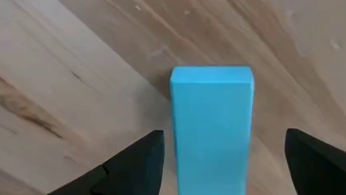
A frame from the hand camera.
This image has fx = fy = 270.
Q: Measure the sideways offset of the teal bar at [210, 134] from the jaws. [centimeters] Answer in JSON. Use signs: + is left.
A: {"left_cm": 0.7}
